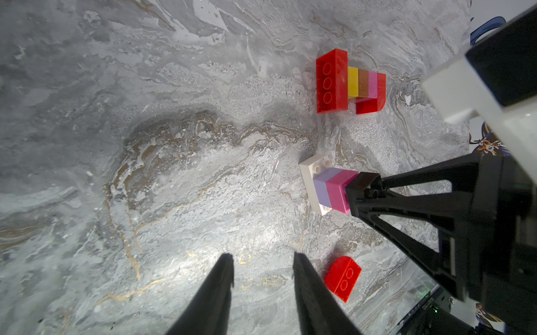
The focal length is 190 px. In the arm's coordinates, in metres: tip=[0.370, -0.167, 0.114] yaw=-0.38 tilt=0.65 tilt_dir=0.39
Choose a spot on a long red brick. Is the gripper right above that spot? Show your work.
Long red brick: at (332, 81)
Where the gripper would land: (214, 210)
Offset right in the image ~ 0.132 m
Offset up in the image ~ 0.129 m
Image right, in the arm's axes = (cos(yaw), sin(yaw)) = (cos(-0.38), sin(-0.38)) = (0.929, -0.371)
Image up, in the arm's axes = (-sin(yaw), cos(yaw)) = (0.371, 0.929)
Move = offset right * image right + offset up * image up = 0.132 * (0.929, -0.371) + 0.129 * (0.371, 0.929) = (0.170, 0.071) m
Goal = tip + move = (0.370, -0.167) + (0.170, 0.071) = (0.540, -0.096) m
Distance to move = sqrt(0.170**2 + 0.071**2) = 0.184 m
Lined up (within 0.02 m)? 0.184 >= 0.02, so no
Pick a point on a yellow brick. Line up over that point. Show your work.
Yellow brick: at (352, 82)
Where the gripper would land: (214, 210)
Offset right in the image ~ 0.156 m
Offset up in the image ~ 0.130 m
Image right, in the arm's axes = (cos(yaw), sin(yaw)) = (cos(-0.38), sin(-0.38)) = (0.929, -0.371)
Image up, in the arm's axes = (-sin(yaw), cos(yaw)) = (0.371, 0.929)
Move = offset right * image right + offset up * image up = 0.156 * (0.929, -0.371) + 0.130 * (0.371, 0.929) = (0.193, 0.063) m
Goal = tip + move = (0.370, -0.167) + (0.193, 0.063) = (0.563, -0.104) m
Distance to move = sqrt(0.193**2 + 0.063**2) = 0.203 m
Already lined up (within 0.02 m)? 0.203 >= 0.02, so no
